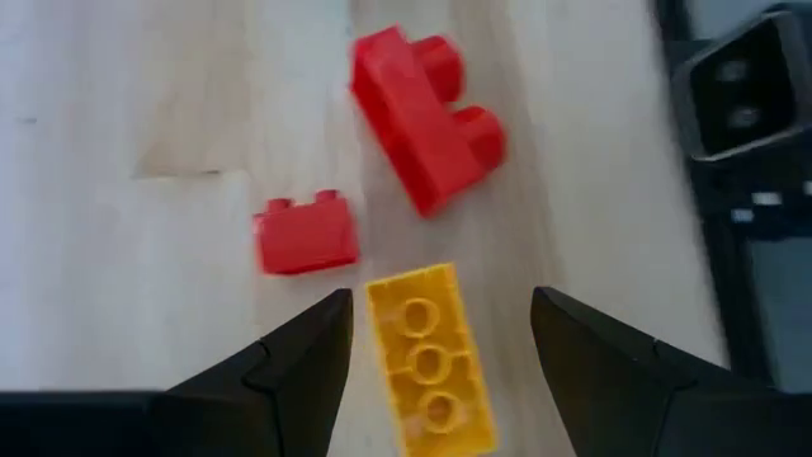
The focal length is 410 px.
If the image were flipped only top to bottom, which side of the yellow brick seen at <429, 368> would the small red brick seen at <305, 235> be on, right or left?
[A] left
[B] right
A

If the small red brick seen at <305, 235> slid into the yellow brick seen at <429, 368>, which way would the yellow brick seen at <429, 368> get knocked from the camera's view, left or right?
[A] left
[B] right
B

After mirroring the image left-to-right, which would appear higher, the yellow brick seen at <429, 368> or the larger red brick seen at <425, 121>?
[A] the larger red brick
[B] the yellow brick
A

